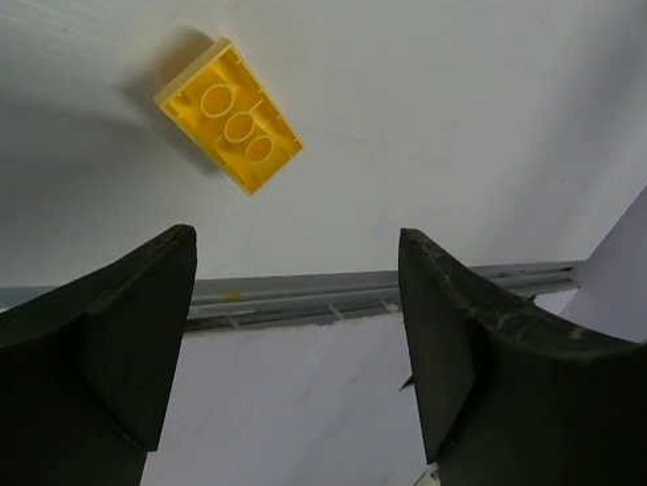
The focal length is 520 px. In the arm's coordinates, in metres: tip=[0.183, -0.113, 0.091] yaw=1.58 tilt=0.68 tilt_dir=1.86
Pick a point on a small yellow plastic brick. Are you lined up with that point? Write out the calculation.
Small yellow plastic brick: at (216, 101)
Going straight down, the gripper lands at: (200, 142)
Gap right in the picture: about 0.008 m
Gap up in the picture: about 0.013 m
Picture right, in the arm's axes = (cos(yaw), sin(yaw)) = (cos(1.58), sin(1.58)) = (-0.009, 1.000)
Picture up, in the arm's axes = (-sin(yaw), cos(yaw)) = (-1.000, -0.009)
Move = gap right * picture right + gap up * picture up = 0.008 * (-0.009, 1.000) + 0.013 * (-1.000, -0.009) = (-0.013, 0.008) m
New position = tip + move = (0.183, -0.113) + (-0.013, 0.008) = (0.170, -0.105) m
Length of the move = sqrt((-0.013)^2 + 0.008^2) = 0.015 m
Lined up (within 0.02 m)? 0.015 < 0.02, so yes
